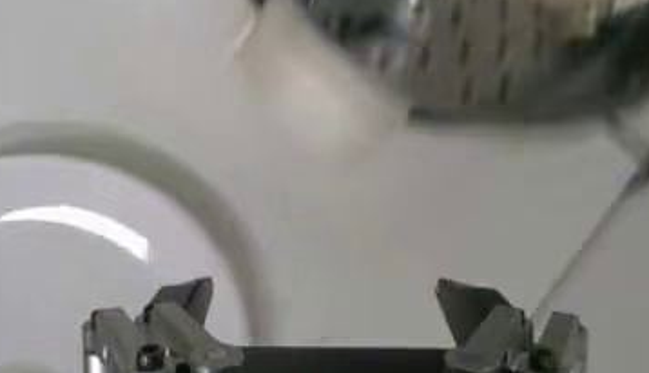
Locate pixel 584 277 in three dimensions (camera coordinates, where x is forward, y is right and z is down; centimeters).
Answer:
(55.3, 23.2, 8.1)

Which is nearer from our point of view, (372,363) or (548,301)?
(372,363)

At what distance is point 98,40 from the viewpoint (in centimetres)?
43.0

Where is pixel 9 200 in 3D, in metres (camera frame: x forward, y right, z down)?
(0.417, -0.224, 0.010)

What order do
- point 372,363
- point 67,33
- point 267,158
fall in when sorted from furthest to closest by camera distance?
point 267,158 > point 67,33 > point 372,363

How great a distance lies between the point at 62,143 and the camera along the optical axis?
0.434 metres

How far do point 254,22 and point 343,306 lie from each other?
24.6 cm

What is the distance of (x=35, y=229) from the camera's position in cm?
42.9

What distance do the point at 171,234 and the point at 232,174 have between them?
6.8 centimetres

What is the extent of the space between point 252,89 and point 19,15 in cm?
17.7

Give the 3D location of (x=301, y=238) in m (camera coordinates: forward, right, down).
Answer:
(0.496, -0.019, 0.042)

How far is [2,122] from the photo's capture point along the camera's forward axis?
1.381 feet

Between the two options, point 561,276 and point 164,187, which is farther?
point 561,276

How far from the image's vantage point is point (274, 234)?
48.9cm

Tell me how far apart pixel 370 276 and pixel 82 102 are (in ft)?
0.891

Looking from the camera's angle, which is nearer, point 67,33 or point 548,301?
point 67,33

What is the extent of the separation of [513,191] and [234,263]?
0.254 m

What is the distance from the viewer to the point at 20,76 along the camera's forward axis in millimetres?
420

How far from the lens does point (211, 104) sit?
1.505 ft

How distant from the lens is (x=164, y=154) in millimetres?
455

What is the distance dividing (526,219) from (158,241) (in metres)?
0.323

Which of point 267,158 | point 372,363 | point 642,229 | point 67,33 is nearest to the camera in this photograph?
point 372,363

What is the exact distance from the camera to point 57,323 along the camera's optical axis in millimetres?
447
